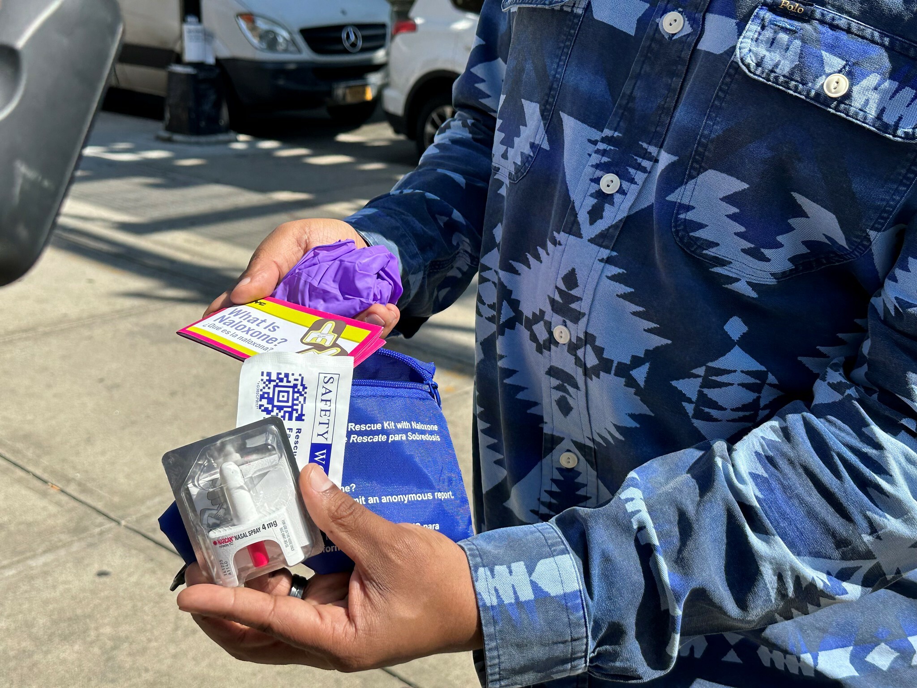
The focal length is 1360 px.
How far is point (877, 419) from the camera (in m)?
0.68
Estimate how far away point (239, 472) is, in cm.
70.8
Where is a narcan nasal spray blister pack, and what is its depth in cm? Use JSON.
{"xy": [243, 503], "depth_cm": 70.3}
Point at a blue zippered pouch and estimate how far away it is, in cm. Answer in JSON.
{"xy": [388, 456], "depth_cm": 77.3}
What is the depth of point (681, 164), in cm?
76.6
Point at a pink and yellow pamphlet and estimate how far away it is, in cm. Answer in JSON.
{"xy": [284, 331], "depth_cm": 78.8}
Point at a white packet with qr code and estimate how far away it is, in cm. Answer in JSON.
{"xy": [301, 403], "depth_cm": 73.8}
